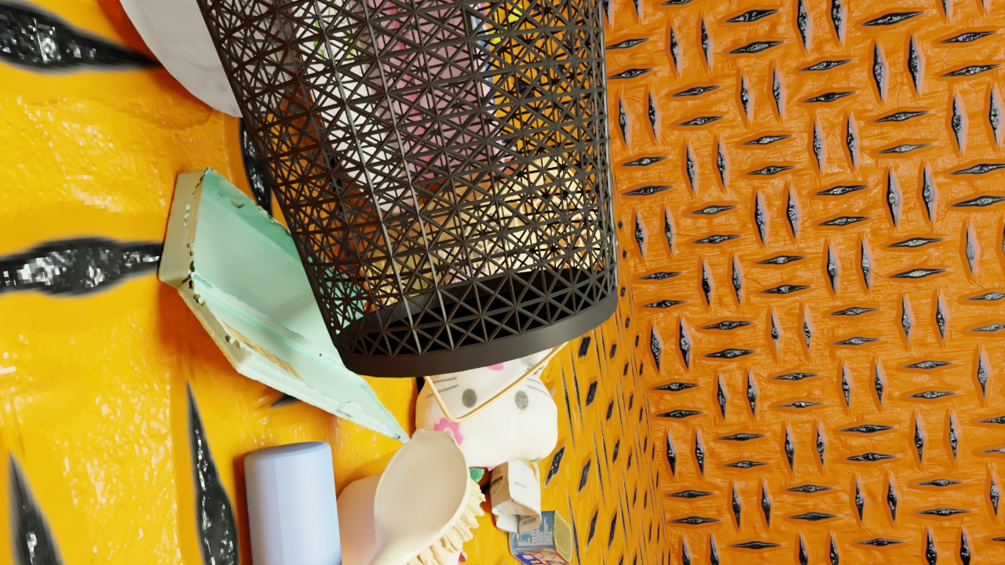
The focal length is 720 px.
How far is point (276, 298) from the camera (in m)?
0.406
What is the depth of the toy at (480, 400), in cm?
66.6
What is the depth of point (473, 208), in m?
0.716
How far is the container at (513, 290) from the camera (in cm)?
58.6
